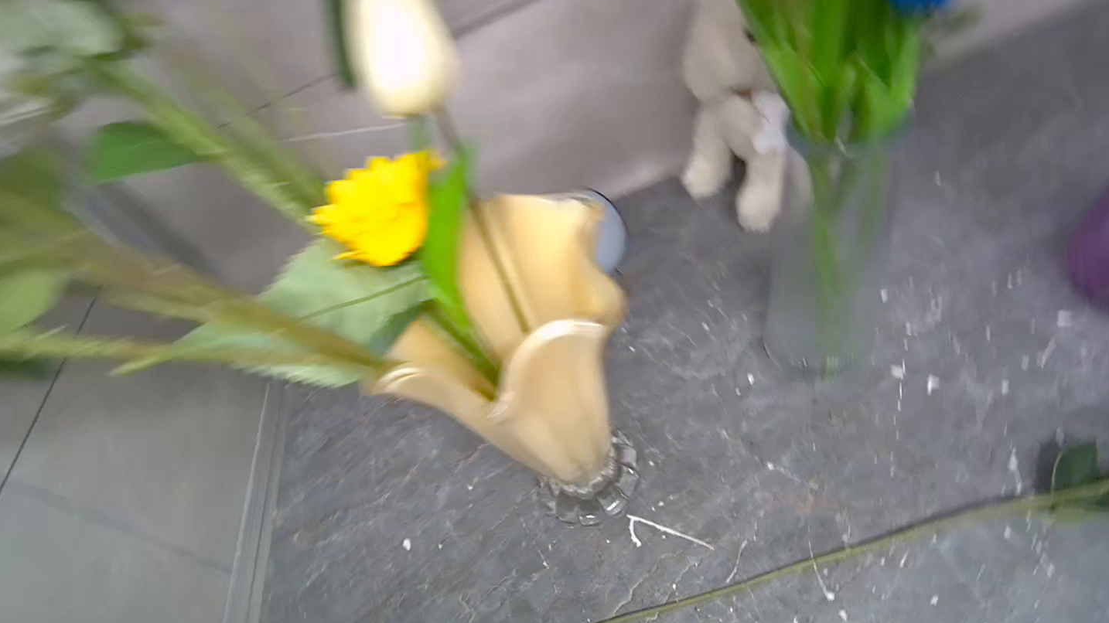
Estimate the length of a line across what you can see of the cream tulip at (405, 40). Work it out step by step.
Real size ≈ 3.8 cm
Edges: (350, 59), (446, 27)
Size in the image = √((446 − 350)² + (59 − 27)²) = 101 px
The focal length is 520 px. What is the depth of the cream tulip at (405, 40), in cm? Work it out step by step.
Distance = focal length × real size / size in the image = 520 × 3.8 / 101 = 19.6 cm
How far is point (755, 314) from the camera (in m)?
0.490
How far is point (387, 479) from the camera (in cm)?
51.1
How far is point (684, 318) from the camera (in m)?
0.511
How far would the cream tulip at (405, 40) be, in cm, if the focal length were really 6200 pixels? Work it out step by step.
Distance = focal length × real size / size in the image = 6200 × 3.8 / 101 = 233.3 cm
